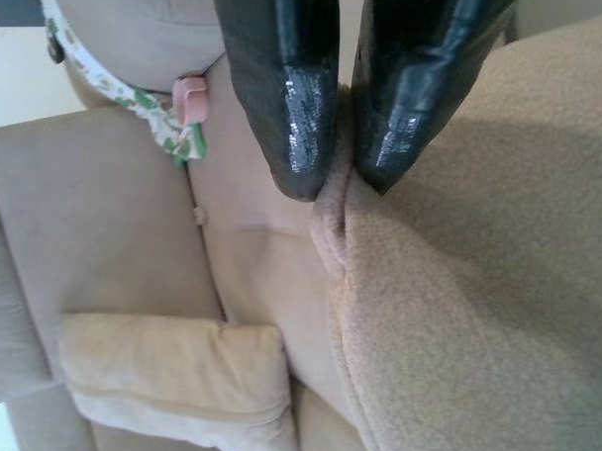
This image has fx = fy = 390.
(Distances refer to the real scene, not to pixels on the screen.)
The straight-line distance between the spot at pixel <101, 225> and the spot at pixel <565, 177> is 931 millimetres.
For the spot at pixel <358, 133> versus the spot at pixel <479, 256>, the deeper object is the spot at pixel <479, 256>.
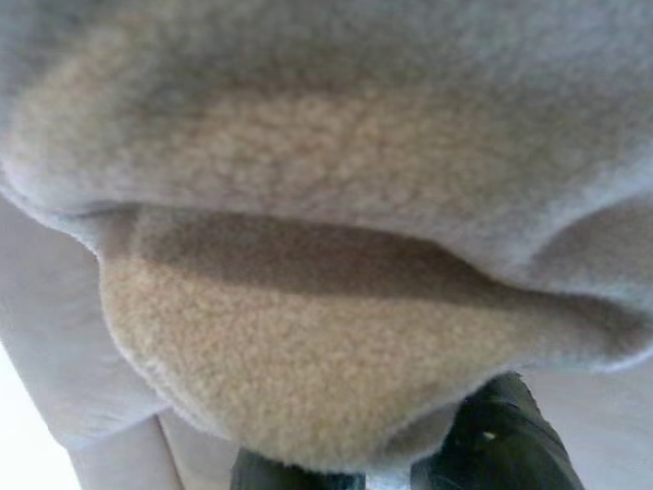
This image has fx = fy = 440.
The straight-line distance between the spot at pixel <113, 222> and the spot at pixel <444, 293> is 46 millimetres.
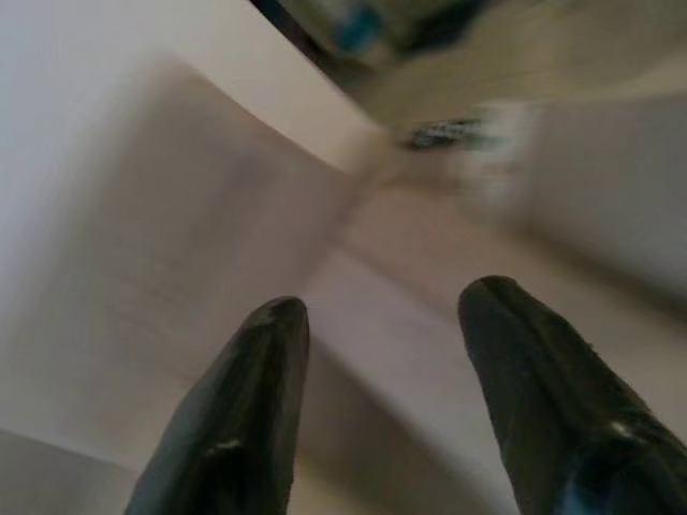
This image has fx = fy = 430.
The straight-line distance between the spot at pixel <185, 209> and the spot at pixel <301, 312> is 684 millimetres.
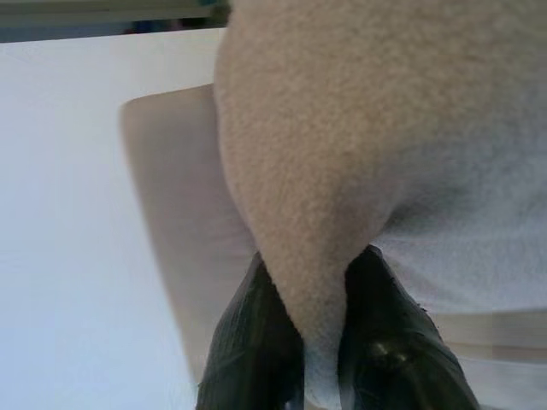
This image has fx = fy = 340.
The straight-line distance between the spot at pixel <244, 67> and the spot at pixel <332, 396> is 66 millimetres.
